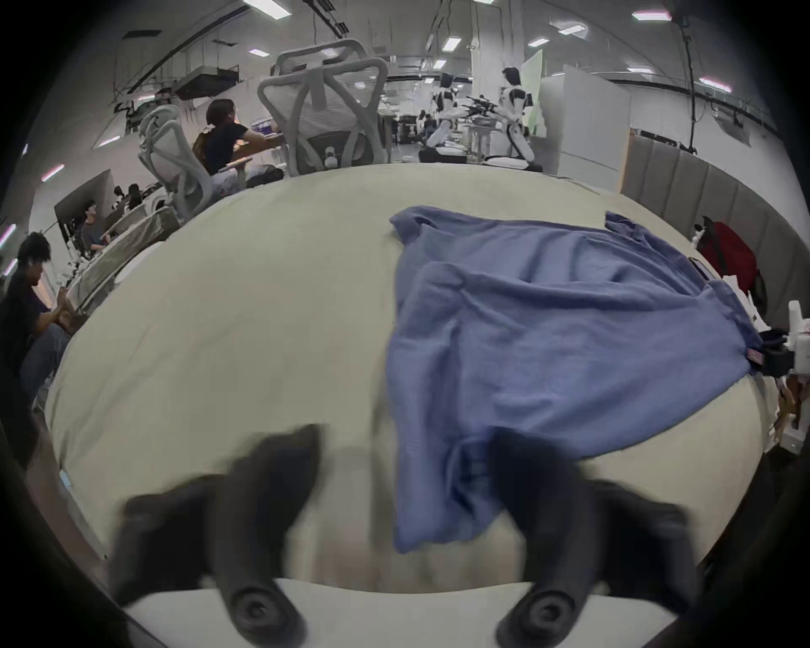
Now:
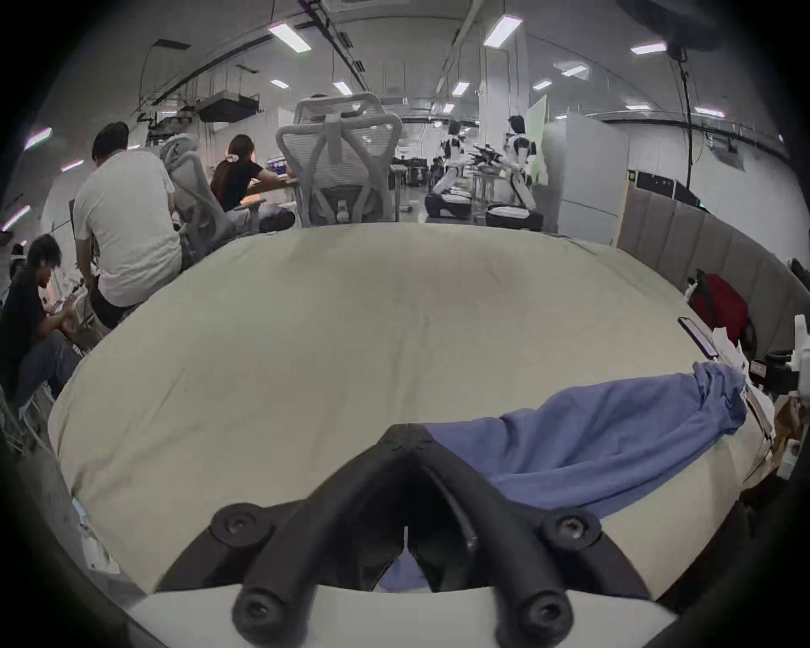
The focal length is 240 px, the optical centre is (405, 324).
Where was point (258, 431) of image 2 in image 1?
[225, 349]
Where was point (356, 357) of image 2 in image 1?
[340, 265]
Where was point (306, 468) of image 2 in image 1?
[272, 382]
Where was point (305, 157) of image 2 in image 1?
[288, 108]
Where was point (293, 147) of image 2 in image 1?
[275, 99]
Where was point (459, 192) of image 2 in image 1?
[453, 145]
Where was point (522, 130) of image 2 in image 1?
[517, 82]
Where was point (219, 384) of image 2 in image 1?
[192, 313]
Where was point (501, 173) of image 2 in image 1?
[497, 124]
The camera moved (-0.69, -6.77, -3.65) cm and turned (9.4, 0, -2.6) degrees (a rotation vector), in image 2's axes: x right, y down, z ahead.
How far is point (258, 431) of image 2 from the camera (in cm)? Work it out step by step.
Match in image 1: (225, 349)
Lens distortion: too large to triangulate
Depth: about 20.0 cm
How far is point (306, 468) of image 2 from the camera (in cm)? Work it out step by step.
Match in image 1: (272, 382)
Lens distortion: too large to triangulate
Depth: about 17.5 cm
